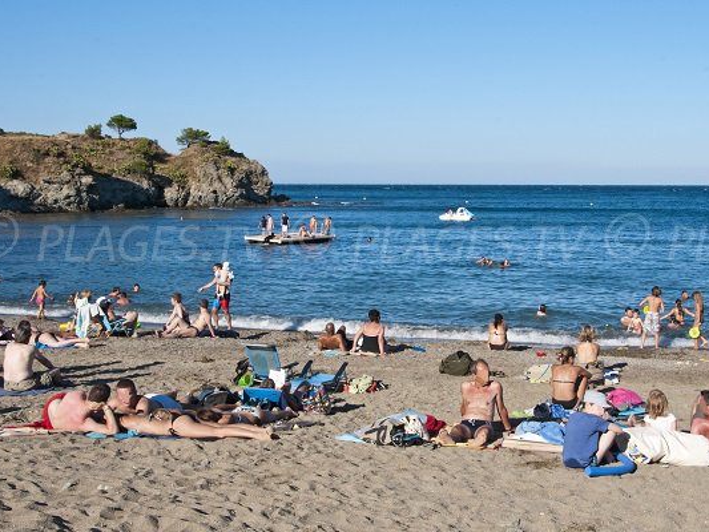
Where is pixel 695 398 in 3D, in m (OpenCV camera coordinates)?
(5.49, 2.13, 12.39)

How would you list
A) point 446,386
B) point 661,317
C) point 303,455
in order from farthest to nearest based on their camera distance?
point 661,317
point 446,386
point 303,455

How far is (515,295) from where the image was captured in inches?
1048

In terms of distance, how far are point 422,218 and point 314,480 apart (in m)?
71.6

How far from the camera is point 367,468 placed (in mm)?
8048

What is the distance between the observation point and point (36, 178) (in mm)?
70573

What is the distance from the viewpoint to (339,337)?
1577cm

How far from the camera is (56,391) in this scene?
37.2ft

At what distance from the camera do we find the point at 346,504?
686cm

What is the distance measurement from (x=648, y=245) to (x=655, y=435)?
4204 cm

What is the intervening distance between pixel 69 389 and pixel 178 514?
6312 mm

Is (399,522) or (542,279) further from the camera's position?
(542,279)

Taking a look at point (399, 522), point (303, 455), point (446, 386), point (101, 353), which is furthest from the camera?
point (101, 353)

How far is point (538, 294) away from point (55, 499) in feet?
74.6

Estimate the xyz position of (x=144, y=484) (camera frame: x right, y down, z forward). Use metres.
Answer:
(-1.89, 1.97, 6.89)

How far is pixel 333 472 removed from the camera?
308 inches

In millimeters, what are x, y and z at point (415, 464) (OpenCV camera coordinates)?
(656, 2134, 8231)

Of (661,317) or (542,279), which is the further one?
(542,279)

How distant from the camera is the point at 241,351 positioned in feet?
52.0

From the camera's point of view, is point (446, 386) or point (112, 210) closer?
point (446, 386)

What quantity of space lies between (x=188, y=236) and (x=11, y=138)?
3850 cm

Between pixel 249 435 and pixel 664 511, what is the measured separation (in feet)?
14.4

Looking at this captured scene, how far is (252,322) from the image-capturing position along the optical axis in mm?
21780
